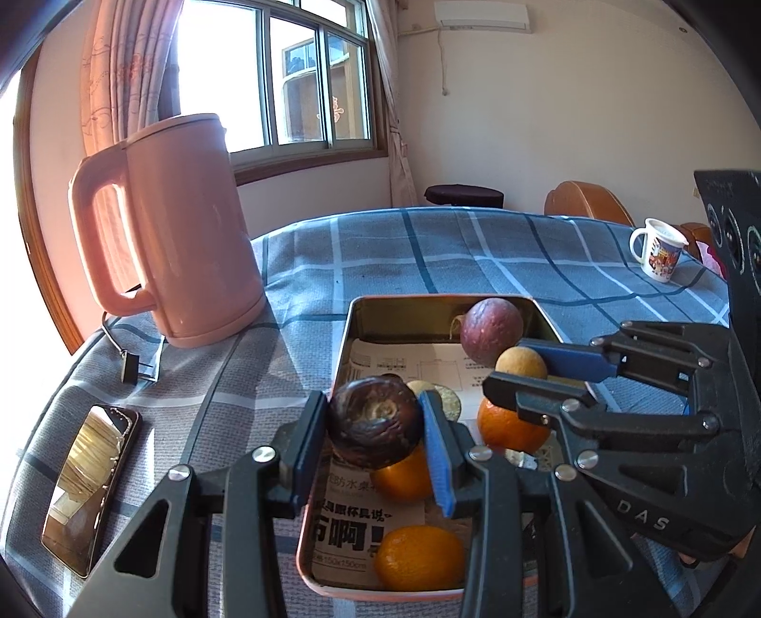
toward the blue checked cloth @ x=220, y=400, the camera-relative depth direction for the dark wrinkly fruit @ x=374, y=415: farther
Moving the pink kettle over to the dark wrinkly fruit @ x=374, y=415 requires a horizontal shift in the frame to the right.
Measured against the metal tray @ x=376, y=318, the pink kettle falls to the left in the image.
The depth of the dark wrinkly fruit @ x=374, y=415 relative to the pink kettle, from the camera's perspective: closer.
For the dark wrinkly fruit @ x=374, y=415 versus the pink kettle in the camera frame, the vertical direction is down.
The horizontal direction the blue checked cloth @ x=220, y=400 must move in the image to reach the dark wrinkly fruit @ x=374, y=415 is right.
